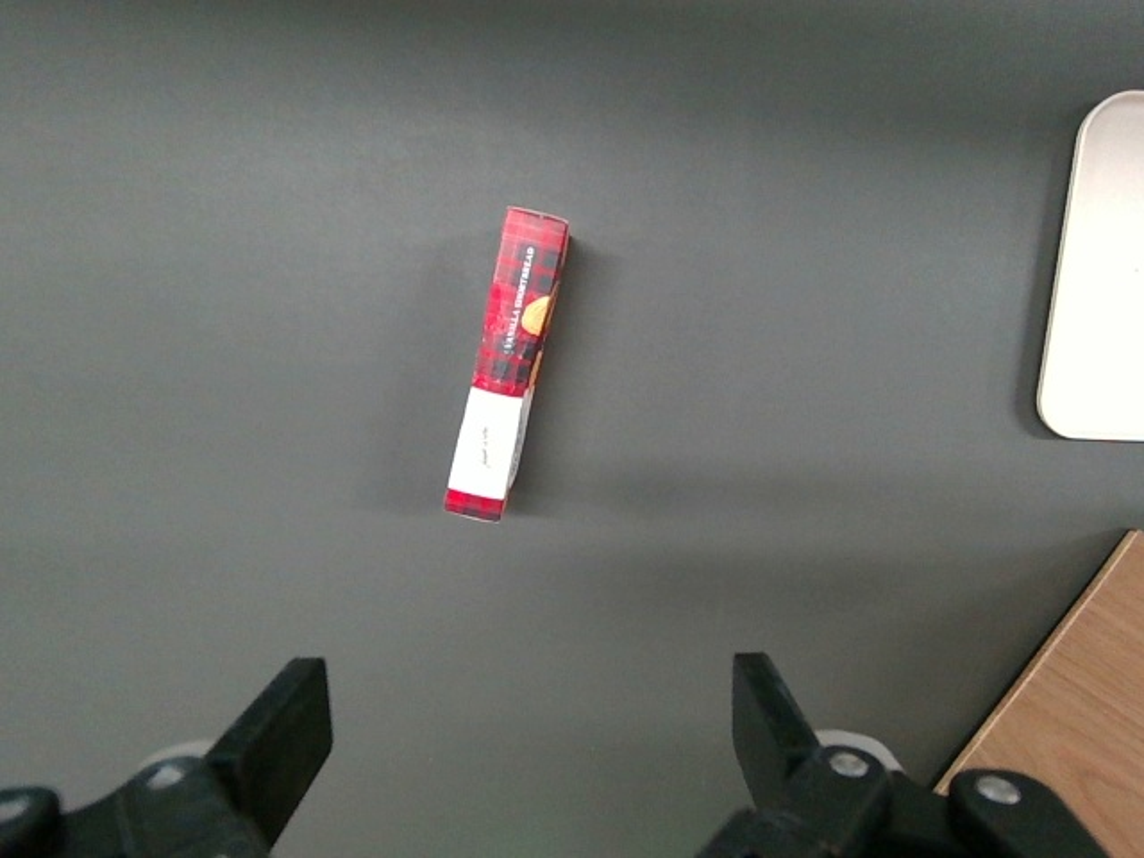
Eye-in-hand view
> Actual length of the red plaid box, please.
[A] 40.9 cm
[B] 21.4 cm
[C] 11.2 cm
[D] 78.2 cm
B
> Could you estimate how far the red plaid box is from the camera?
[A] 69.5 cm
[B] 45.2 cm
B
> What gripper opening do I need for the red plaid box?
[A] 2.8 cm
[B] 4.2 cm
B
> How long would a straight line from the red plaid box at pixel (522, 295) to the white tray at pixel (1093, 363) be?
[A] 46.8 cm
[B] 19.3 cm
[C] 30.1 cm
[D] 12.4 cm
A
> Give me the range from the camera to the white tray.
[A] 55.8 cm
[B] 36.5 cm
A
